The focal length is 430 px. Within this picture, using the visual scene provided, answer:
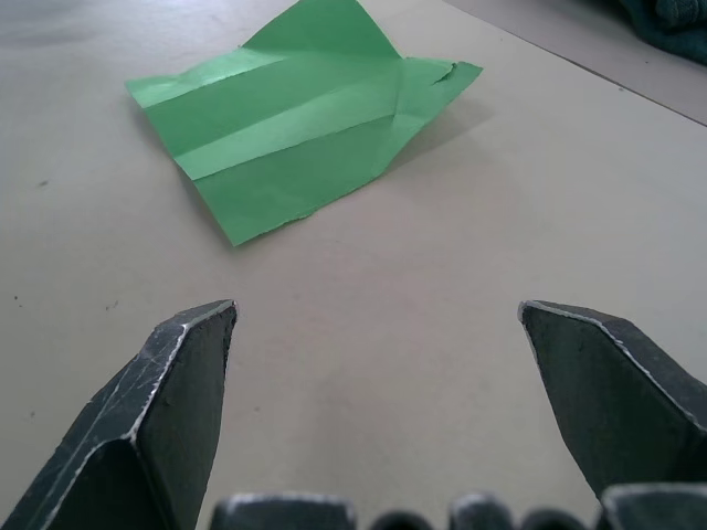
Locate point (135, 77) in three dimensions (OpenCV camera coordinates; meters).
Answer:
(-0.143, -0.121, 0.280)

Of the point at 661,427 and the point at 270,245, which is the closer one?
the point at 661,427

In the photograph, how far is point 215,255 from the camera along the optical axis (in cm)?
18.8

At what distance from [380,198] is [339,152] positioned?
34 mm

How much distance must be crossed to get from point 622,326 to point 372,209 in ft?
0.486

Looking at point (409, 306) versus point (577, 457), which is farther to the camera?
point (409, 306)

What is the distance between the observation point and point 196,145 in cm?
22.8

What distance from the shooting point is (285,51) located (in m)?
0.282

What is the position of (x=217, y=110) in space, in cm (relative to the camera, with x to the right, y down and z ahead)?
(-7.7, -8.5, 24.2)

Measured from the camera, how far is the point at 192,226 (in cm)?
19.9

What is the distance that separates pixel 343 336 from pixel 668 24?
36.9 centimetres

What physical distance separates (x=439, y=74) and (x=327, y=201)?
11.8 cm

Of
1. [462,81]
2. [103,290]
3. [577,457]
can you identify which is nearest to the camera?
[577,457]

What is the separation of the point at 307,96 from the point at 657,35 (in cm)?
29.5

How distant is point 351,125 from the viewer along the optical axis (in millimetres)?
240

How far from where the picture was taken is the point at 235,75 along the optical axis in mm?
259

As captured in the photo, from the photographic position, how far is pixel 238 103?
246 mm

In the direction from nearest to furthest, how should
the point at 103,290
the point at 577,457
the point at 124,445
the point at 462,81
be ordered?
the point at 124,445 → the point at 577,457 → the point at 103,290 → the point at 462,81

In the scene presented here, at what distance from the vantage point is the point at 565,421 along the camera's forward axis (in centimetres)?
8.5

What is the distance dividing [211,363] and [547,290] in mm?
148

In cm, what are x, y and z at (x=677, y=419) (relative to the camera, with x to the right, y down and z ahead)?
(4.4, 2.1, 5.8)

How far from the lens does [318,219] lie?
0.207 meters

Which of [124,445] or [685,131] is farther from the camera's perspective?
[685,131]
